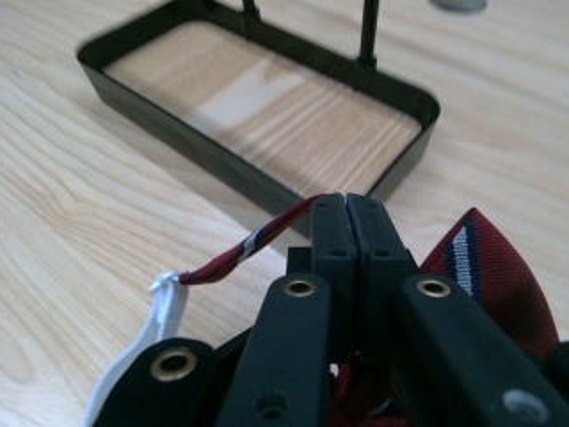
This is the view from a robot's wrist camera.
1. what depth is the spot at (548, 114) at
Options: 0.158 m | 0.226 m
0.226 m
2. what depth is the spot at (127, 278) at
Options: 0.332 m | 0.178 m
0.178 m
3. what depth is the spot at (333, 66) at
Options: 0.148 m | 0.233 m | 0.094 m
0.233 m
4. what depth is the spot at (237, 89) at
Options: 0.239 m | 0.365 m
0.239 m
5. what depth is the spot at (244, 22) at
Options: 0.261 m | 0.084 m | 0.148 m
0.261 m
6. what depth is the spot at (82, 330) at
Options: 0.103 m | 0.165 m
0.165 m
